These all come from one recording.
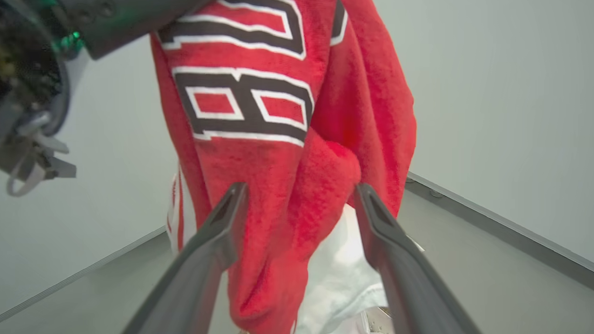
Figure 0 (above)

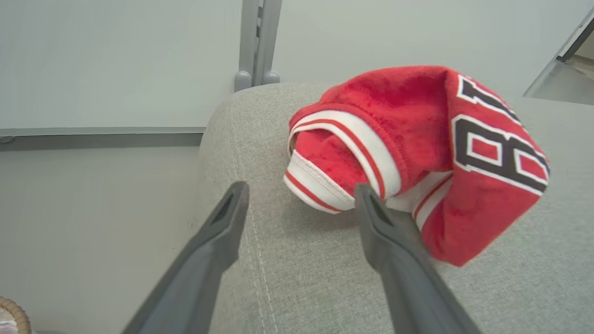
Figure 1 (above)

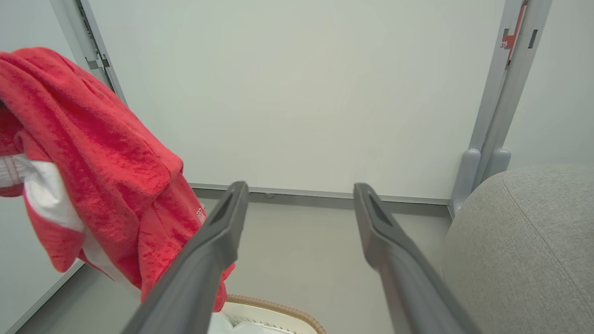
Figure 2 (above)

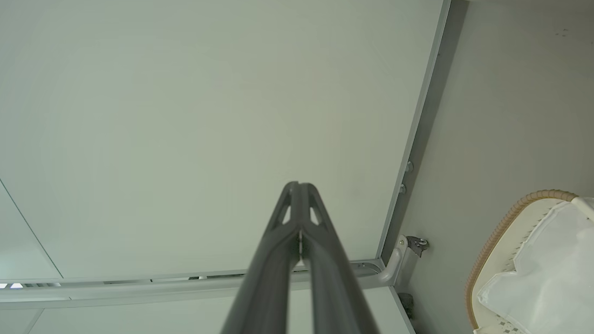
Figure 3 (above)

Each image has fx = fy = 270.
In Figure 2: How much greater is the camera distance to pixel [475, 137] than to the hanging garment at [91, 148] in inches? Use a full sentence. Pixel [475, 137] is farther from the camera than the hanging garment at [91, 148] by 18.3 inches.
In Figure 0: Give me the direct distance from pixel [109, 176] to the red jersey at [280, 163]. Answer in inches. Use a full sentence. The distance from pixel [109, 176] to the red jersey at [280, 163] is 20.0 inches.
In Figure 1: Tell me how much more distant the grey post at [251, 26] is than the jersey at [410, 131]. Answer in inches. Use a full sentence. From the camera, the grey post at [251, 26] is more distant than the jersey at [410, 131] by 15.5 inches.
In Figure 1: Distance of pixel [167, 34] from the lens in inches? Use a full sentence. The depth at pixel [167, 34] is 20.3 inches.
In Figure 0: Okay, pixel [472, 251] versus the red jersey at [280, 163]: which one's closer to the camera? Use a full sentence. In the comparison between pixel [472, 251] and the red jersey at [280, 163], the closer to the camera is the red jersey at [280, 163].
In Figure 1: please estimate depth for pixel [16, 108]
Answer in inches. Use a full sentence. From where the picture was taken, pixel [16, 108] is about 20.3 inches away.
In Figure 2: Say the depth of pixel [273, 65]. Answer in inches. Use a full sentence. The range from the camera to pixel [273, 65] is 25.1 inches.
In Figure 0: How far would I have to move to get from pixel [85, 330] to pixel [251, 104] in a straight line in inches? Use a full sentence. Pixel [251, 104] lies at a distance from pixel [85, 330] of about 26.1 inches.
